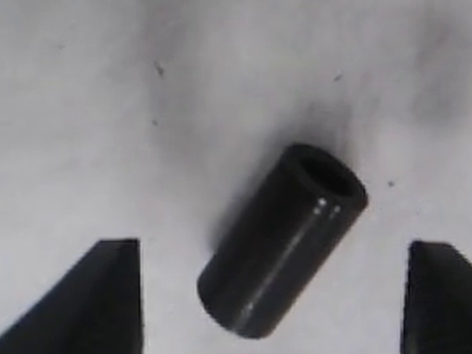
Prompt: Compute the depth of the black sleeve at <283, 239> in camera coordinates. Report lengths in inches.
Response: The black sleeve at <283, 239> sits about 5.6 inches away.

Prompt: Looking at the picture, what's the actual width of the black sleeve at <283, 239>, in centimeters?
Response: Around 1.8 centimeters across.

